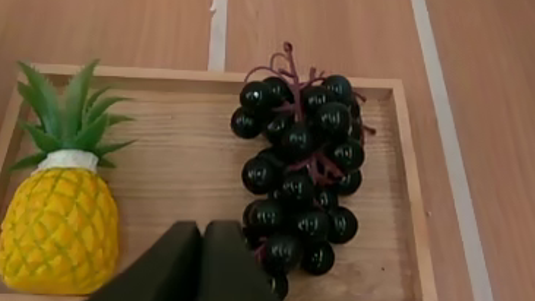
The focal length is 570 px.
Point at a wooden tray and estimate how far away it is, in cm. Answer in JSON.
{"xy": [180, 173], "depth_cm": 36.0}
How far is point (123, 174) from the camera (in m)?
0.356
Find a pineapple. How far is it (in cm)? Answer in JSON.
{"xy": [59, 247], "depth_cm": 27.3}
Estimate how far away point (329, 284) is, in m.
0.326
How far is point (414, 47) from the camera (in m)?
0.440
